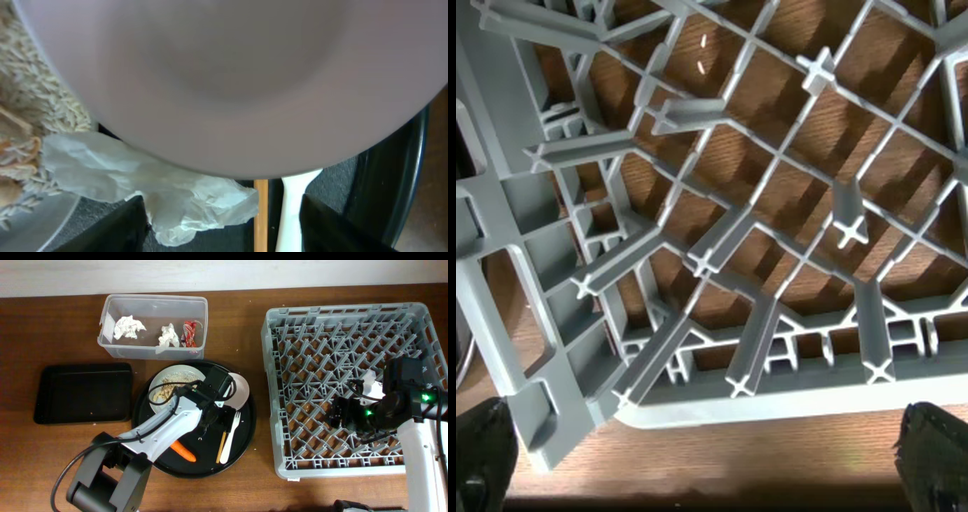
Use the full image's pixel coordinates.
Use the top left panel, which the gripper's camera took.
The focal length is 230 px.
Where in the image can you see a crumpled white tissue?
(164, 190)

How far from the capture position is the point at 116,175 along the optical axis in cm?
9.3

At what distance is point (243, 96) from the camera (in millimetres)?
111

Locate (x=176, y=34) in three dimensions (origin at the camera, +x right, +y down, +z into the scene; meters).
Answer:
(-0.021, -0.041, 0.102)

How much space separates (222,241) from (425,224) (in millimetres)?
145

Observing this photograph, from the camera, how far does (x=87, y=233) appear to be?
63 millimetres

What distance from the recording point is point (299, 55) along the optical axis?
0.111 meters

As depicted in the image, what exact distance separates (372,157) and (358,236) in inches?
3.55

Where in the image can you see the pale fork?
(298, 210)

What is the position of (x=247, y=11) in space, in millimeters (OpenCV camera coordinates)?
(10, -53, 104)

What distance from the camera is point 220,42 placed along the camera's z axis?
105 mm

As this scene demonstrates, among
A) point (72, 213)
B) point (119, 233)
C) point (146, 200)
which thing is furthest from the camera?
point (72, 213)

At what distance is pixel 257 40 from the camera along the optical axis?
0.107m

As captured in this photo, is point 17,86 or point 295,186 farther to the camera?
point 295,186

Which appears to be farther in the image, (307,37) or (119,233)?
(307,37)

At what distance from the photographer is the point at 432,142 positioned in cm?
14.2

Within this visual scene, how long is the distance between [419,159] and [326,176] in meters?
0.050

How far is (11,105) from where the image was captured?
0.097 meters

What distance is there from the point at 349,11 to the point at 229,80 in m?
0.067

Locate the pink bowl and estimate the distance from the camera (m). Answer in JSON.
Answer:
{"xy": [224, 77], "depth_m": 0.109}
